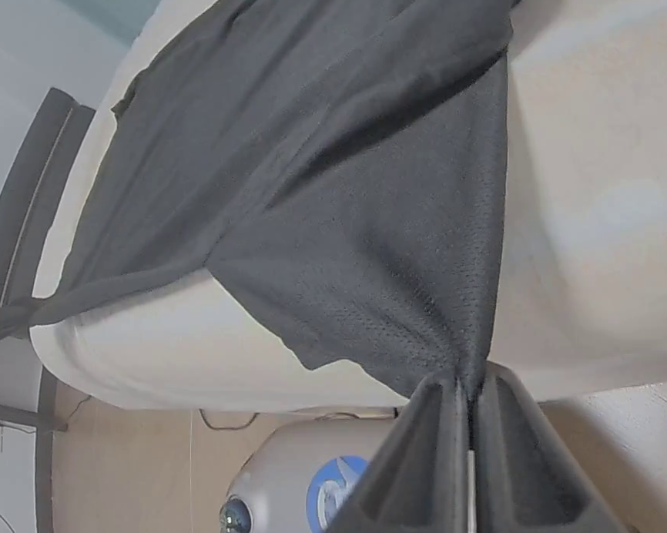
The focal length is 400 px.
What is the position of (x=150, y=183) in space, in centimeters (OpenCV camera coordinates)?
(-17.2, -6.8, 36.8)

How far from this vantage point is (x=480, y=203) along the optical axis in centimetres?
12.2

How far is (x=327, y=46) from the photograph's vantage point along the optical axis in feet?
0.757

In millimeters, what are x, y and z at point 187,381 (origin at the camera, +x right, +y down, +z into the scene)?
(-108, 85, 304)

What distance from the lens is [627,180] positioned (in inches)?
3.89

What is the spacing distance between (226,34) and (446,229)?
13.64 inches

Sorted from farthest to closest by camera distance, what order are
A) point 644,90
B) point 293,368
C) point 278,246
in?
point 293,368, point 278,246, point 644,90

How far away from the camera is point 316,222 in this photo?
17.9 cm

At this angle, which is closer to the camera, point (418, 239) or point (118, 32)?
point (418, 239)

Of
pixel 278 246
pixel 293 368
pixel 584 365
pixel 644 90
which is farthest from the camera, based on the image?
pixel 293 368

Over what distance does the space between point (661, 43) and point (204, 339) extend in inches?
11.02

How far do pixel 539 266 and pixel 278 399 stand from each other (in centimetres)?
18.8

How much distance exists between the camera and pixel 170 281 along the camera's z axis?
280mm

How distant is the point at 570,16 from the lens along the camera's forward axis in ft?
0.399

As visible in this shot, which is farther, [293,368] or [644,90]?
[293,368]

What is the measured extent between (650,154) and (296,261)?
14.5 centimetres

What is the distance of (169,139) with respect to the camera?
14.56 inches

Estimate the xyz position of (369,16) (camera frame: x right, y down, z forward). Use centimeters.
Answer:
(1.5, -14.7, 21.0)

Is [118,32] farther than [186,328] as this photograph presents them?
Yes

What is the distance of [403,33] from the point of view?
0.504 feet

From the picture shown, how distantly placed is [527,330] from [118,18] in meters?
2.687

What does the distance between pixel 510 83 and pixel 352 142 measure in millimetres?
74

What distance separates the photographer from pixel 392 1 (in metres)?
0.198
